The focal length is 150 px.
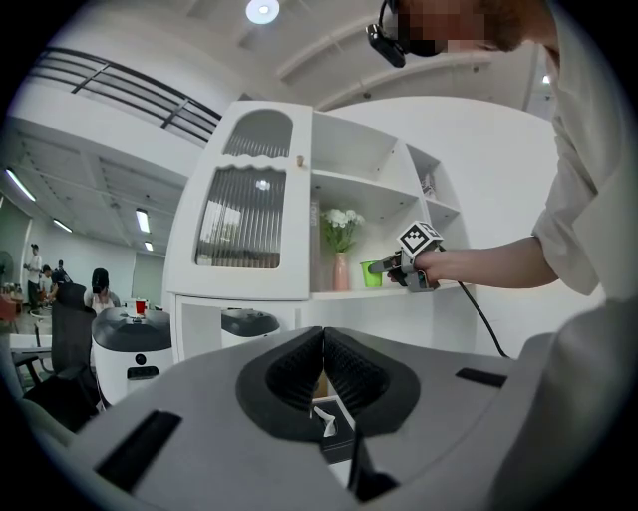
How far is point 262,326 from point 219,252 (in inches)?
35.09

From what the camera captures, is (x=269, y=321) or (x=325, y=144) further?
(x=269, y=321)

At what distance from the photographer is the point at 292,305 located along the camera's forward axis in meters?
0.288

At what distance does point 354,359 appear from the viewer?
0.234 ft

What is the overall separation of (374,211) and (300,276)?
1.435 feet

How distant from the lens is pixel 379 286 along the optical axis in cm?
42.5

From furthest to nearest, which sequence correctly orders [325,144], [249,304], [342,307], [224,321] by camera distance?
[342,307], [224,321], [325,144], [249,304]

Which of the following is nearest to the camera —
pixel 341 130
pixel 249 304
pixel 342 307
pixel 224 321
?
pixel 249 304

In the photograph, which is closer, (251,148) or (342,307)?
(251,148)

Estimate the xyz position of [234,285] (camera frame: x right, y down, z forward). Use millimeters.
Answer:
(-164, 63, 264)

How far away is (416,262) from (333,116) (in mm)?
594

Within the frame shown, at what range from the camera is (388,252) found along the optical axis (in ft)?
2.061

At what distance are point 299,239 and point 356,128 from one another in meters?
0.556

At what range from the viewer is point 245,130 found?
0.349 metres

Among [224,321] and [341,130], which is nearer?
[341,130]

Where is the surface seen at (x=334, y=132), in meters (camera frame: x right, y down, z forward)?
(0.060, -0.505, 0.527)

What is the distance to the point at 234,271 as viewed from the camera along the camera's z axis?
270 millimetres

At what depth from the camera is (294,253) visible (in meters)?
0.302

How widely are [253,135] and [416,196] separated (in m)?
0.558

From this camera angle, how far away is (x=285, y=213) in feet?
1.041

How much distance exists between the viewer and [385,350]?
7.0 centimetres

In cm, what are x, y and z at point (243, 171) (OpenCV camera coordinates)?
(-19.0, -20.5, 32.5)

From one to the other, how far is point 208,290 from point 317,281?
24.8 cm
